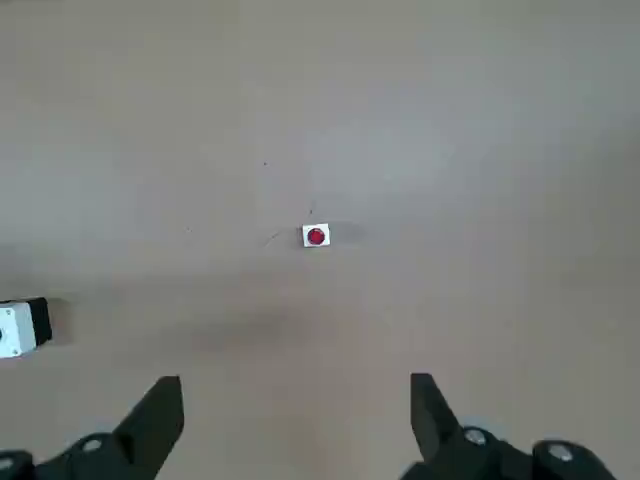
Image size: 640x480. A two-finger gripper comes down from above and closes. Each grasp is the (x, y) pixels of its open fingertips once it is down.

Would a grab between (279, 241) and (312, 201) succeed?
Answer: No

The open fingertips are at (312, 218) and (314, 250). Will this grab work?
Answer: Yes

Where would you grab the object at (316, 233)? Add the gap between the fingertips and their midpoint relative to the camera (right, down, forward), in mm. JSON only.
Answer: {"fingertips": [[295, 231], [331, 238]], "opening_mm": 53, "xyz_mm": [-11, -10, 557]}

